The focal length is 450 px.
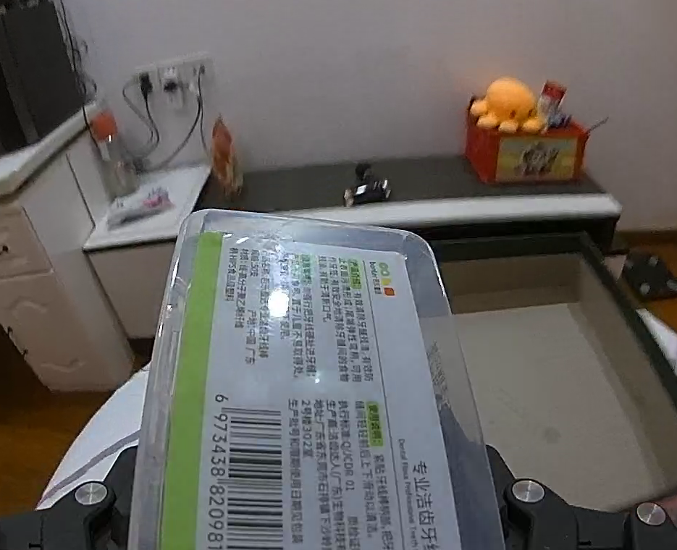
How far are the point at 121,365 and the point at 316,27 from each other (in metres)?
1.126

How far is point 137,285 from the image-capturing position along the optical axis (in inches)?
44.33

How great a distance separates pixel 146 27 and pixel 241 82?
331mm

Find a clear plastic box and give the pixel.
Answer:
[315, 435]

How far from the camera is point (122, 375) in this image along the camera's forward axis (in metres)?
1.205

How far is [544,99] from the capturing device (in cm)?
119.9

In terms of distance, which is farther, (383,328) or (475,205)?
(475,205)

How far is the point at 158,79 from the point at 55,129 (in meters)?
0.341

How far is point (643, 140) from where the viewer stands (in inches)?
51.38

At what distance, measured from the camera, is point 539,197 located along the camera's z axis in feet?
3.644

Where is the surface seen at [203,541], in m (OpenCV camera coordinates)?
(-0.019, 0.039, 0.055)

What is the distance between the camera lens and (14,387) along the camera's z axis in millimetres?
1203

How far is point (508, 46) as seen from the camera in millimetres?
1136

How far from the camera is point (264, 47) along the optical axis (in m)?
1.120

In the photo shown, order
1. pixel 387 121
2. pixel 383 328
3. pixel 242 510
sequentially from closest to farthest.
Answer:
pixel 242 510
pixel 383 328
pixel 387 121

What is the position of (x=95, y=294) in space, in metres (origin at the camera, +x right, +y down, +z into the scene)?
(-0.660, 0.051, 1.088)

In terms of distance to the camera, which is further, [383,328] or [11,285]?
[11,285]

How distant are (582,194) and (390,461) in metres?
1.280
